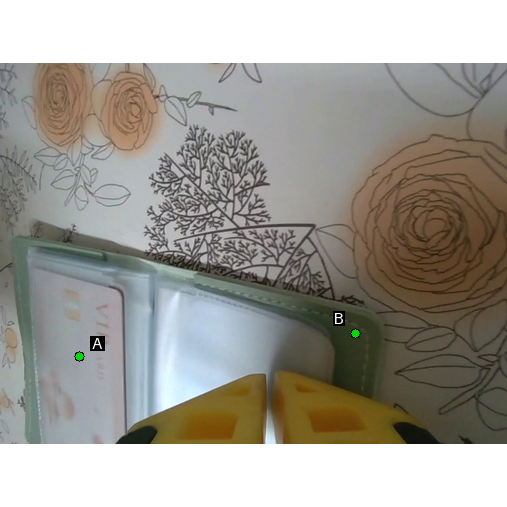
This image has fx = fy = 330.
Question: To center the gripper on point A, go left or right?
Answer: left

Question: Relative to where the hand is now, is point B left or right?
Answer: right

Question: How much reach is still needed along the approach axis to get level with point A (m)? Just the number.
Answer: 0.044

